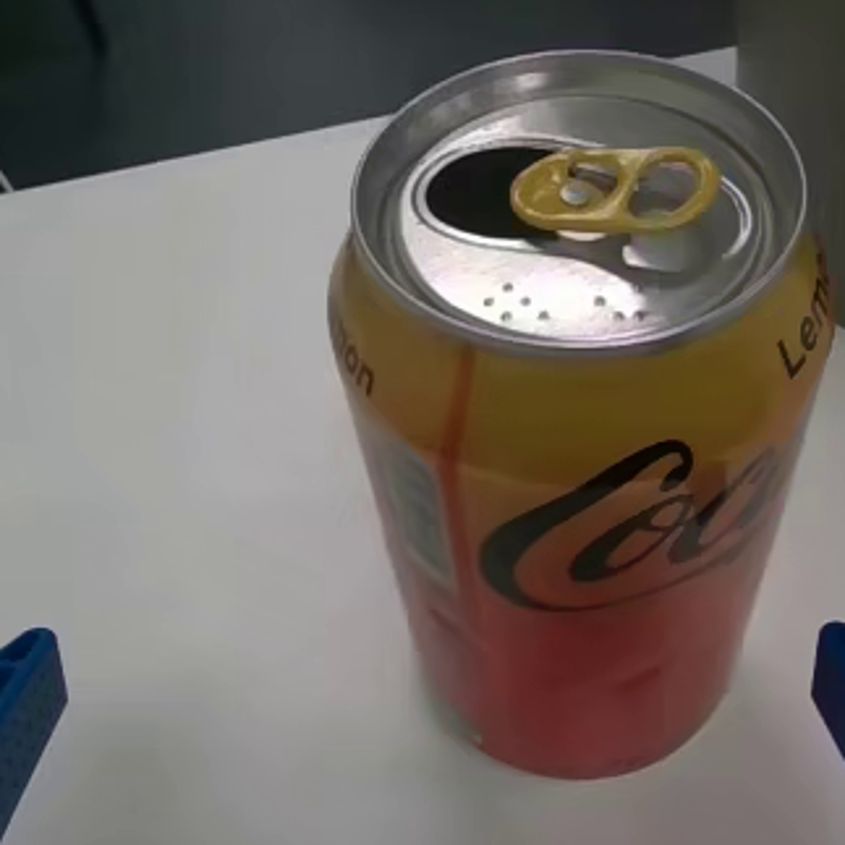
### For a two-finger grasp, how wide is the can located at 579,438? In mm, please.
60mm

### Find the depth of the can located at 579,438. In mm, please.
113mm

